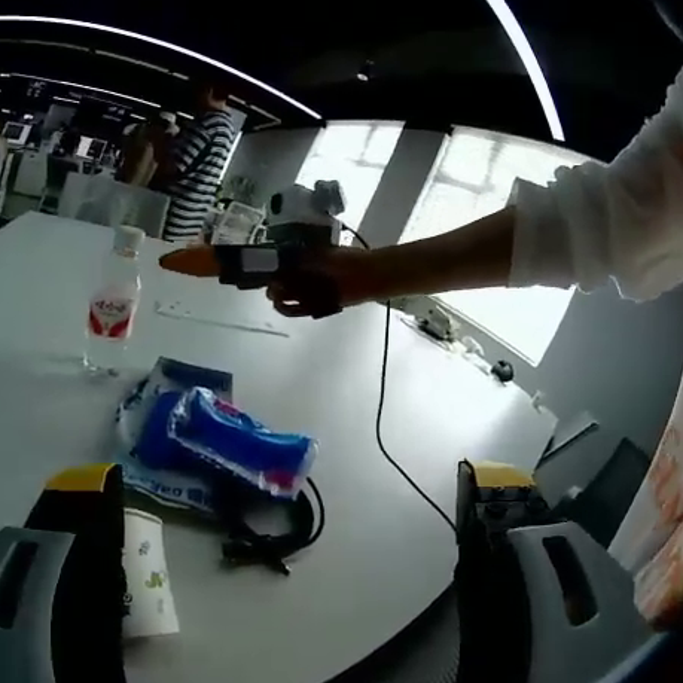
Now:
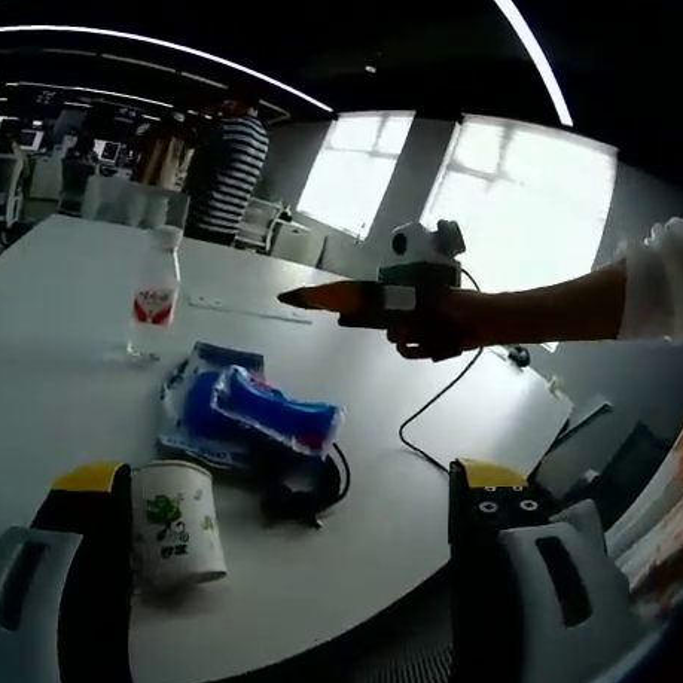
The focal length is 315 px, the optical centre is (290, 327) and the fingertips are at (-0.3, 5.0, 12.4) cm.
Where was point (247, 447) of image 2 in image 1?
[208, 483]
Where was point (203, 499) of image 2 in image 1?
[150, 552]
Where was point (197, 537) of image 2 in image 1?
[142, 597]
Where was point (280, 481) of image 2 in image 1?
[244, 523]
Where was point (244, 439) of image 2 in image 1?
[205, 474]
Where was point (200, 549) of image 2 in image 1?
[145, 611]
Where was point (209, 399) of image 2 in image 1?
[166, 426]
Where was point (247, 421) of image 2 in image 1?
[208, 454]
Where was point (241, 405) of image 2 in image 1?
[203, 433]
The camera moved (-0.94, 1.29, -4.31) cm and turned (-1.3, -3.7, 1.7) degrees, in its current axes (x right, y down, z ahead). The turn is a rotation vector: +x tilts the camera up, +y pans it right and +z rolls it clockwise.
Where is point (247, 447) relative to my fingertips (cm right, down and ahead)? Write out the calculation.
Same point in image 1: (208, 483)
Lens distortion: too large to triangulate
Depth by eye ≈ 29.7 cm
Right of the camera ≈ -4.3 cm
Down from the camera ≈ 12.0 cm
Offset = (right, down, depth) − fingertips = (-4.3, 12.0, 29.7) − (-0.3, 5.0, 12.4) = (-4.0, 7.0, 17.3) cm
Is that point where the fingertips would close? no
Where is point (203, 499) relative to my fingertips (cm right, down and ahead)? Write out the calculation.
Same point in image 1: (150, 552)
Lens distortion: too large to triangulate
Depth by eye ≈ 18.6 cm
Right of the camera ≈ -6.0 cm
Down from the camera ≈ 11.7 cm
Offset = (right, down, depth) − fingertips = (-6.0, 11.7, 18.6) − (-0.3, 5.0, 12.4) = (-5.7, 6.7, 6.2) cm
Is that point where the fingertips would close? no
